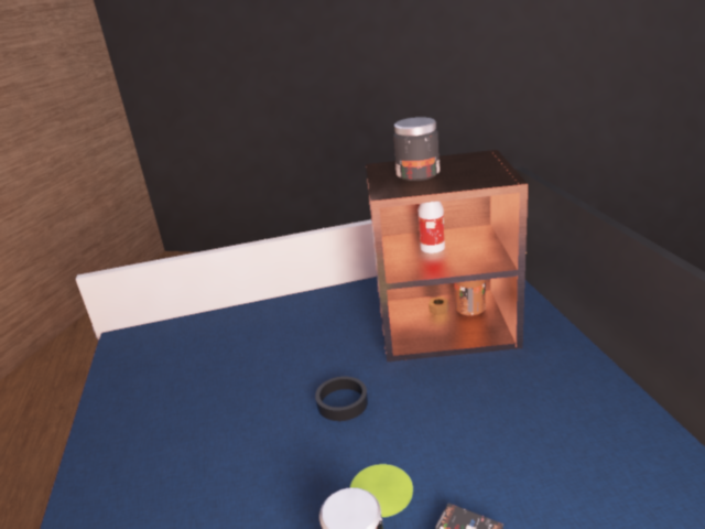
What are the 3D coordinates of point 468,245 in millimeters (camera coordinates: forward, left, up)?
(1145, -230, 38)

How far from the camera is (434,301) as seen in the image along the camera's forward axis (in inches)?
49.00

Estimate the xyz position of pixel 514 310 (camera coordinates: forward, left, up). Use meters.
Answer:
(1.088, -0.305, -0.086)

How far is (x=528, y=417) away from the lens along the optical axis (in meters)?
0.95

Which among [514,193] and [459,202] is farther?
[459,202]

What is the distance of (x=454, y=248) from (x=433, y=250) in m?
0.04

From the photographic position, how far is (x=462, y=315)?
121.4cm

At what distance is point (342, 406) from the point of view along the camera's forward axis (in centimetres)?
102.4

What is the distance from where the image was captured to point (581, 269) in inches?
47.67

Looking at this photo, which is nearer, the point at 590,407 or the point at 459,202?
the point at 590,407

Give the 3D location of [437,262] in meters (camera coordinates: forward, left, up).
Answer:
(1.093, -0.161, 0.003)

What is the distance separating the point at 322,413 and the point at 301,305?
38.8 cm

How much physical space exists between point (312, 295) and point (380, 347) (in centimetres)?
28.1

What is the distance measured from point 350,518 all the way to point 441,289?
683mm

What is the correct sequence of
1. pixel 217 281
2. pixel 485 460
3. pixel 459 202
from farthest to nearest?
pixel 217 281 → pixel 459 202 → pixel 485 460

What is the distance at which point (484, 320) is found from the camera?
3.905ft

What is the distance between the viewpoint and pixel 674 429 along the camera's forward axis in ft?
2.93

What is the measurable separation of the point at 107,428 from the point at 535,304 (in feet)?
2.90

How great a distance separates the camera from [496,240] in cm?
114.9

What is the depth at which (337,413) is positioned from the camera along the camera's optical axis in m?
0.98

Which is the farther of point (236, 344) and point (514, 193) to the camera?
point (236, 344)

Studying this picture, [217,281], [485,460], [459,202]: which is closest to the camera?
[485,460]

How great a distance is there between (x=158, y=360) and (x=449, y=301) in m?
0.64
